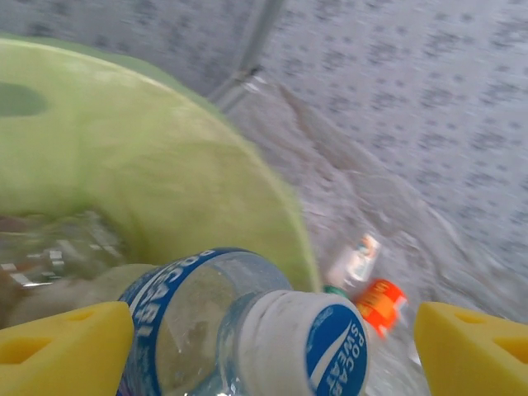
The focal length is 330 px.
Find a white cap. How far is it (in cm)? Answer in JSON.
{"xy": [303, 340], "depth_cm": 8.0}
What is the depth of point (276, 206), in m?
0.170
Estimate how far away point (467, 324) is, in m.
0.074
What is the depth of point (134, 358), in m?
0.093
